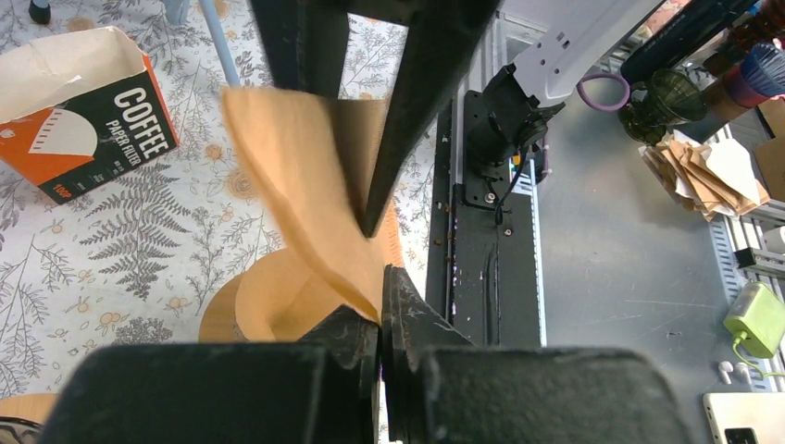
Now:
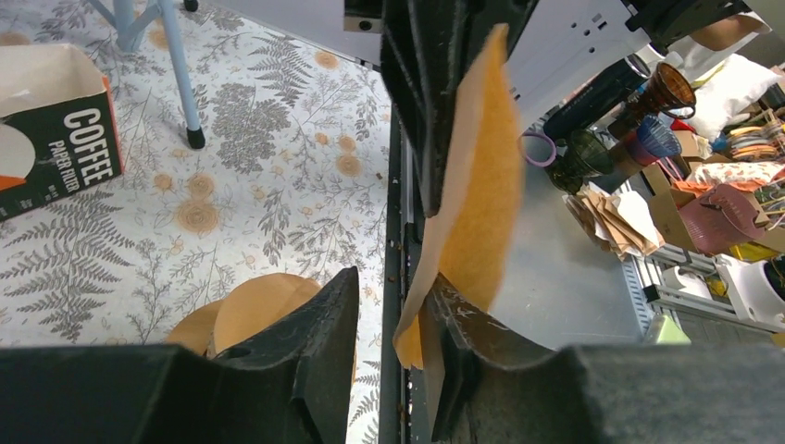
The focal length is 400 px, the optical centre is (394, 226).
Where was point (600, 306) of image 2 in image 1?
[676, 272]
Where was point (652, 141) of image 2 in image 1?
[760, 77]
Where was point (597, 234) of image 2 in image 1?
[678, 191]
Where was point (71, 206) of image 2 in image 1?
[136, 179]
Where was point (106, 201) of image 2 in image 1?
[165, 172]
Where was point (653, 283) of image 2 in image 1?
[749, 246]
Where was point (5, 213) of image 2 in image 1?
[83, 187]
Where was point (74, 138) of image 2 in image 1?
[127, 116]
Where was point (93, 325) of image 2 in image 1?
[159, 285]
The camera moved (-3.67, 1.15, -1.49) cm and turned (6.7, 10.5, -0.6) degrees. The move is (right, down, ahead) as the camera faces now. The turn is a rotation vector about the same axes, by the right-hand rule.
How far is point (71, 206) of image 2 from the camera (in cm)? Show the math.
Match in image 1: (136, 179)
Lens distortion: small
Without the rotation = (136, 179) rotated by (-6.7, -10.5, 0.6) degrees = (20, 219)
Shift in x = 20 - 71 = -51 px
Pixels from centre = 20 - 394 = -374 px
Depth = (focal length * move right - pixels from centre * move ahead) / shift = (400 * (-3.67) - (-374) * (-1.49)) / (-51) = (-1468 - 557.26) / (-51) = -2025.26 / (-51) = 39.7 cm
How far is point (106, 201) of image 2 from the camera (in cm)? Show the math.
Match in image 1: (165, 172)
Lens distortion: small
Without the rotation = (165, 172) rotated by (-6.7, -10.5, 0.6) degrees = (58, 212)
Shift in x = 58 - 106 = -48 px
Pixels from centre = 58 - 394 = -336 px
Depth = (focal length * move right - pixels from centre * move ahead) / shift = (400 * (-3.67) - (-336) * (-1.49)) / (-48) = (-1468 - 500.64) / (-48) = -1968.64 / (-48) = 41.0 cm
